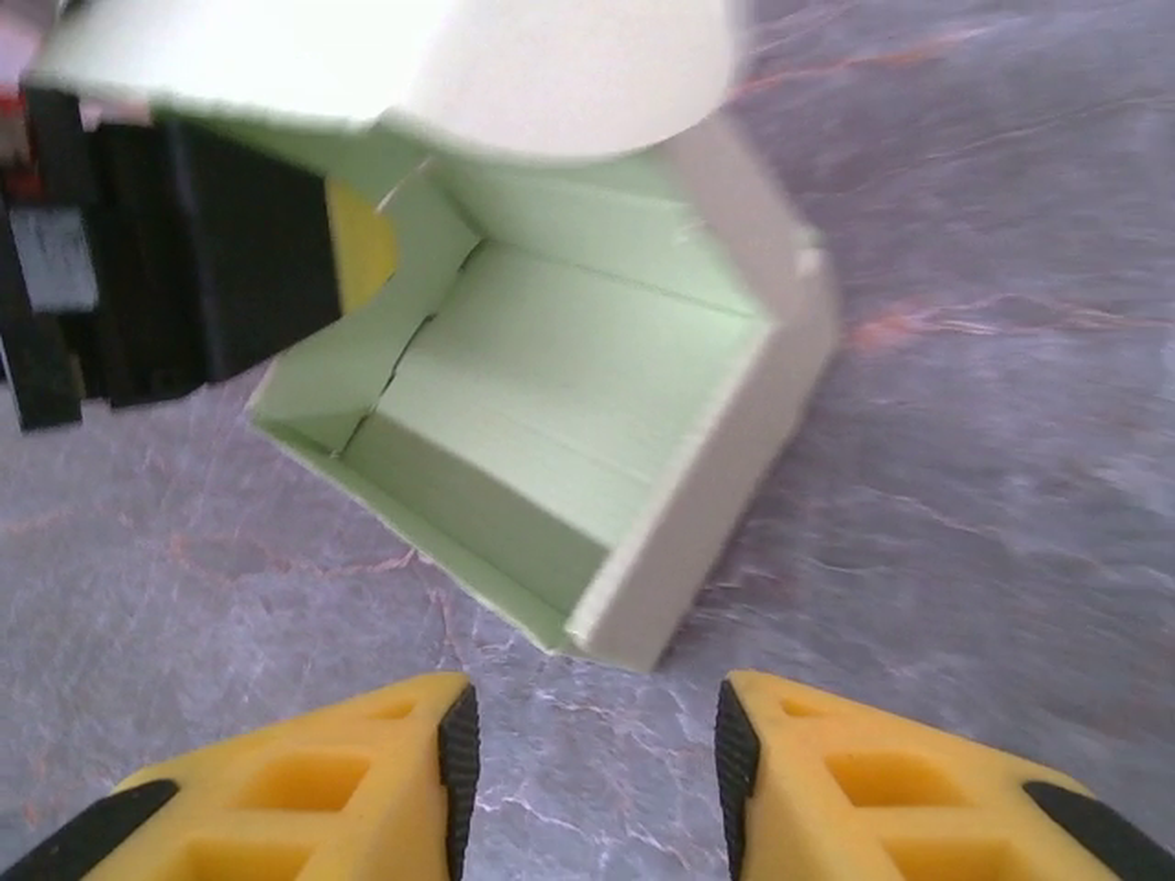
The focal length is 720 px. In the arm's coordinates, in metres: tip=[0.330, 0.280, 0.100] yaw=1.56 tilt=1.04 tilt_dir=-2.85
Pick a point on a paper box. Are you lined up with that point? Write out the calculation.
Paper box: pixel (573, 380)
Where the gripper would land, going straight down: (765, 759)
Error right in the image ≈ -0.047 m
Error up in the image ≈ 0.111 m
Image right, in the arm's axes = (cos(yaw), sin(yaw)) = (cos(1.56), sin(1.56)) = (0.011, 1.000)
Image up, in the arm's axes = (-sin(yaw), cos(yaw)) = (-1.000, 0.011)
Move = error right × image right + error up × image up = -0.047 × (0.011, 1.000) + 0.111 × (-1.000, 0.011) = (-0.112, -0.046) m
Target = tip + move = (0.330, 0.280) + (-0.112, -0.046) = (0.218, 0.234) m
Length of the move = √((-0.112)² + (-0.046)²) = 0.121 m
Lined up (within 0.02 m)? 0.121 ≥ 0.02, so no
